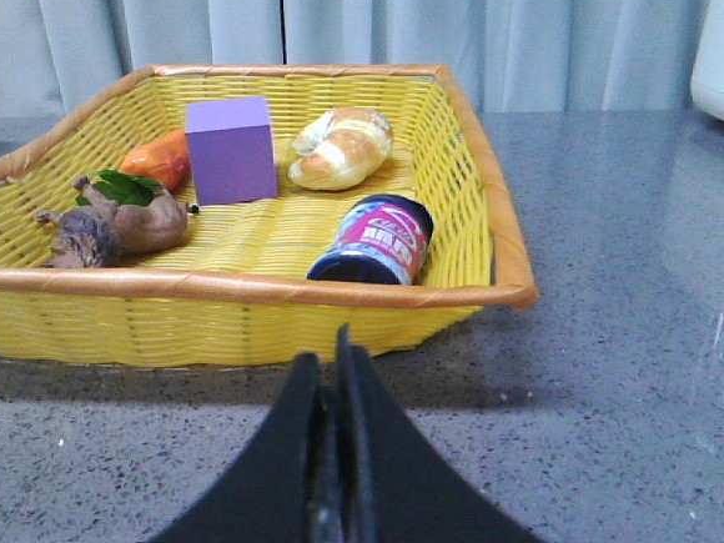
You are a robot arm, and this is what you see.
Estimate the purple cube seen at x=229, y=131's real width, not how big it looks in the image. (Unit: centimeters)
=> 6 cm.
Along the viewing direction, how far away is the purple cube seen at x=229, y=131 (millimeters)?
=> 429 mm.
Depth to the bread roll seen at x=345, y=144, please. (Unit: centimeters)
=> 45 cm.
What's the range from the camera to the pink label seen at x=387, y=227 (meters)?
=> 0.30 m.
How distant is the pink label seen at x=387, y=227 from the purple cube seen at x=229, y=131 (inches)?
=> 7 in.
